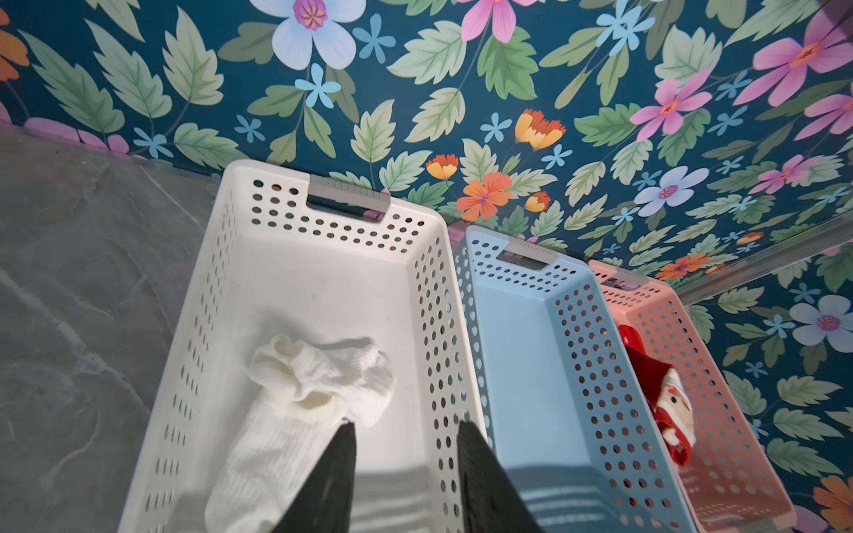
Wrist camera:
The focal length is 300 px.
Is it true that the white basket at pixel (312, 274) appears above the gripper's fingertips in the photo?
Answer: Yes.
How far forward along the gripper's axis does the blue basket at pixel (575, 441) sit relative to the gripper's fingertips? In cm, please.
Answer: Approx. 16.9 cm.
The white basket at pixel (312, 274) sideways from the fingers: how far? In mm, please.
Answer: Left by 104 mm.
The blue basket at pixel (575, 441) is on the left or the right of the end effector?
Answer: Right.
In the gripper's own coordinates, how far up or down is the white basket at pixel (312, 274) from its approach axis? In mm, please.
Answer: Down by 59 mm.
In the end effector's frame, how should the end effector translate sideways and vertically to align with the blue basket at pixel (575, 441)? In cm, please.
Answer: Right by 19.7 cm / down by 24.8 cm.
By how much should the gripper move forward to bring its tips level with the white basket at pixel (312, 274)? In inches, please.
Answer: Approx. 8.4 in.
